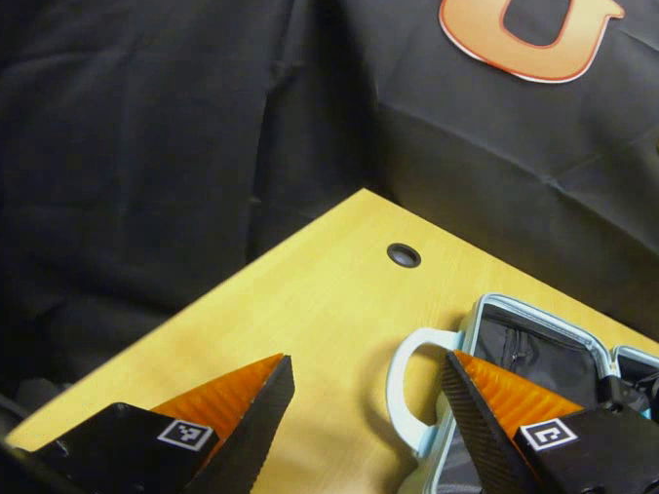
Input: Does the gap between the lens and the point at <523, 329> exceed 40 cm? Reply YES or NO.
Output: NO
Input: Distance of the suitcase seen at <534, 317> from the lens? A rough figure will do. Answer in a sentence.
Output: By my estimate, the suitcase seen at <534, 317> is 28 cm from the camera.
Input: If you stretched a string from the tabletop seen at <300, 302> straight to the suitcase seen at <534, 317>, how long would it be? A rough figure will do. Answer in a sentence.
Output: The distance of the tabletop seen at <300, 302> from the suitcase seen at <534, 317> is about 26 cm.
